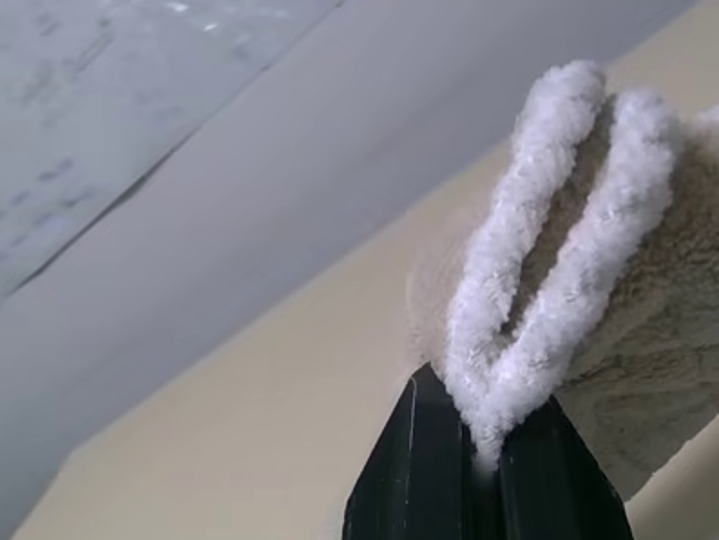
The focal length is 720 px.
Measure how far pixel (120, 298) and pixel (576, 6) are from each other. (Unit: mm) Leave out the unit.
914
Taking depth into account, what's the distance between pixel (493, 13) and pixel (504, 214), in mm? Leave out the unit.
1034
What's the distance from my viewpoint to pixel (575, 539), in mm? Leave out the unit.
76
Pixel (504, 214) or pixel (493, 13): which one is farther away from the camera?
pixel (493, 13)
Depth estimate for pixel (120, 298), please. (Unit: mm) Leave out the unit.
1332
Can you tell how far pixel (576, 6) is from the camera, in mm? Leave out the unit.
1040
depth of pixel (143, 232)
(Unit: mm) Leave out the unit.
1267
